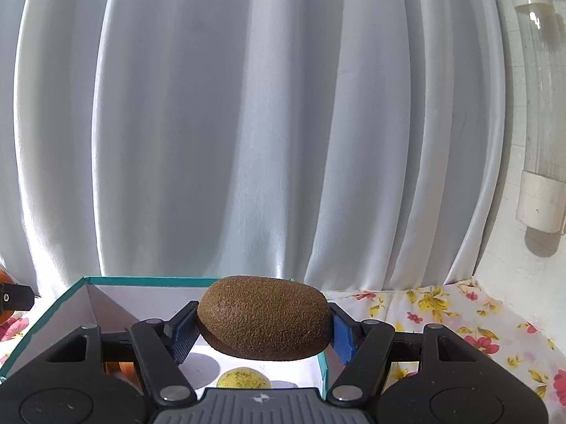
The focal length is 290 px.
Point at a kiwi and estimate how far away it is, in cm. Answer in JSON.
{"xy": [249, 317], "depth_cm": 11.2}
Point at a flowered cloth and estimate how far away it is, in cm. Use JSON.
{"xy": [463, 306], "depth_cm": 43.9}
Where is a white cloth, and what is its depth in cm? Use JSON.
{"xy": [312, 130], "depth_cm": 39.0}
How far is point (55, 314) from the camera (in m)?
0.27
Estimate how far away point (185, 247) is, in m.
0.45
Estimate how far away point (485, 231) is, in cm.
47.3
